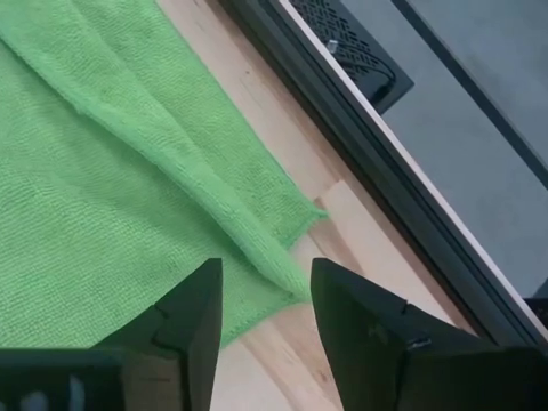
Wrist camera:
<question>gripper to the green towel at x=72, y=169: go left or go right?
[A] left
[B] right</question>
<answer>A</answer>
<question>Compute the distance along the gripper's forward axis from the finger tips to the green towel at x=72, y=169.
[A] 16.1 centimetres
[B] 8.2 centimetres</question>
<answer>B</answer>
